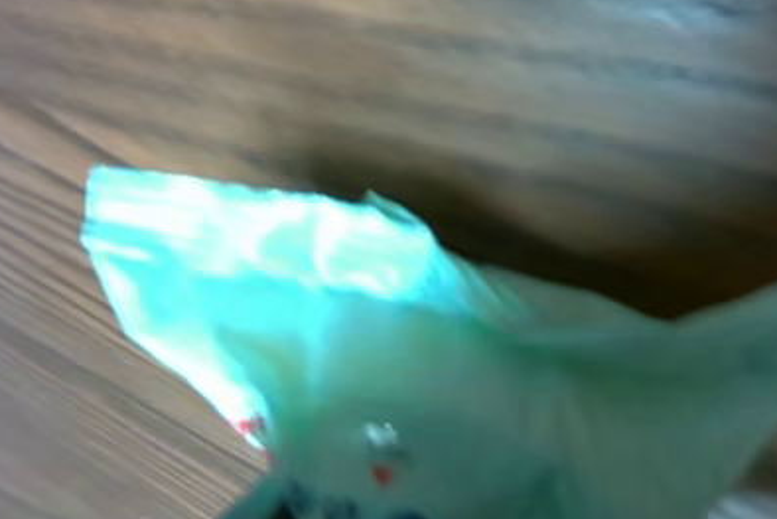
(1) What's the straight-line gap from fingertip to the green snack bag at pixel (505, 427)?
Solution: 0.9 inches
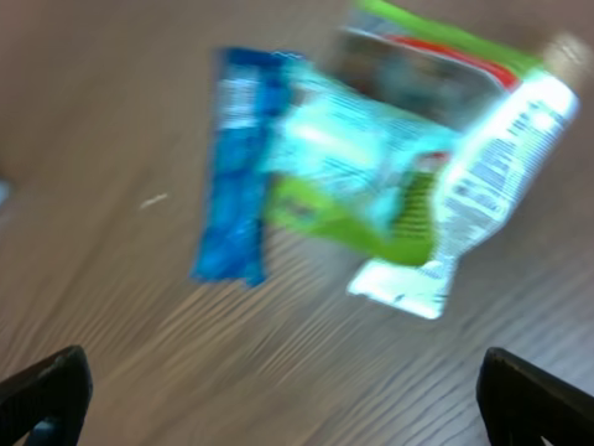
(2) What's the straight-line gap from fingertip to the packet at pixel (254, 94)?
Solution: 9.8 inches
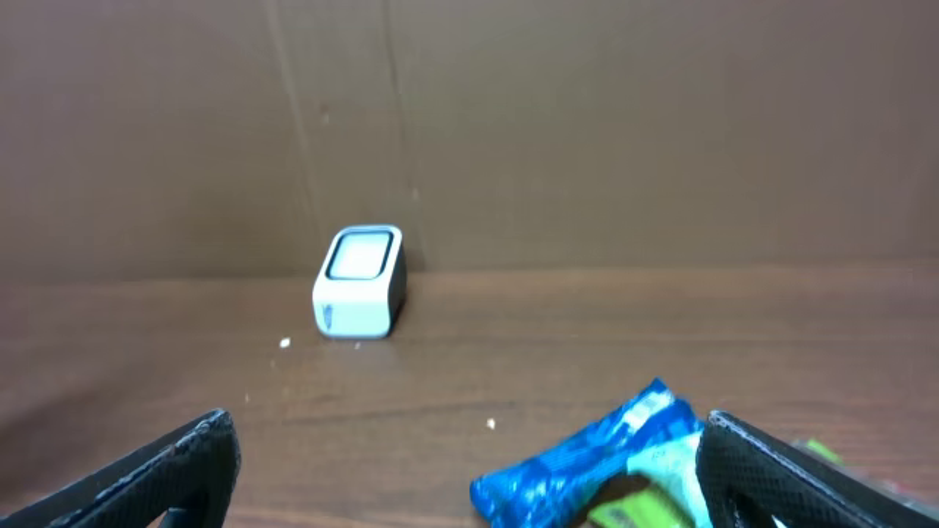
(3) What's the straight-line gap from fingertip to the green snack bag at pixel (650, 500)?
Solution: 10.9 inches
